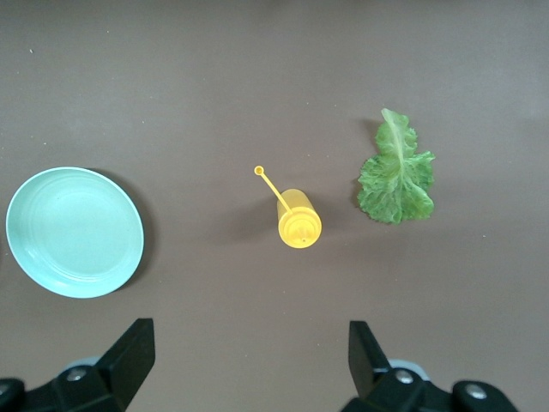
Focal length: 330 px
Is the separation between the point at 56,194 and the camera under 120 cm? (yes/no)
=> yes
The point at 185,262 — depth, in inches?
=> about 20.4 in
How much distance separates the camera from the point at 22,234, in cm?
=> about 49.3 cm
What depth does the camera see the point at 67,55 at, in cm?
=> about 45.7 cm
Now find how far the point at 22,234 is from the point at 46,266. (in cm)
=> about 5.8 cm
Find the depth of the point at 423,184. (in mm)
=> about 490 mm
